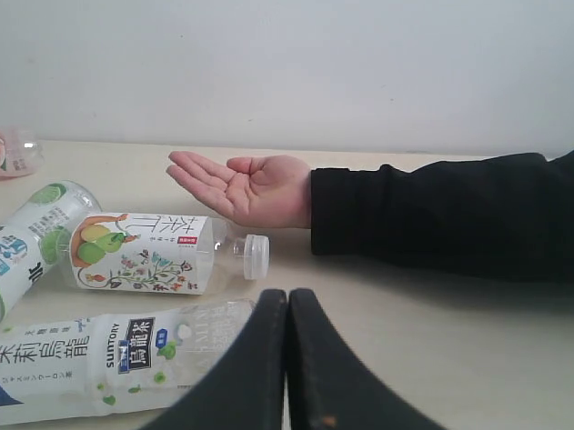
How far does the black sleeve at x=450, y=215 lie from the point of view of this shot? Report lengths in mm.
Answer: 353 millimetres.
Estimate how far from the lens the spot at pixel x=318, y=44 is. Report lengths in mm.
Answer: 606 millimetres.
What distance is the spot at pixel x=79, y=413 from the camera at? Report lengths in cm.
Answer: 28.7 centimetres.
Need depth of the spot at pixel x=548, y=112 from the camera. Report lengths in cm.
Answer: 63.8 centimetres.
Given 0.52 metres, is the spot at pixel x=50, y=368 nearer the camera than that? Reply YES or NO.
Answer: YES.
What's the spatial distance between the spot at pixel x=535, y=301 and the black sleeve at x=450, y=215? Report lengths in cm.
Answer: 13.5 centimetres.
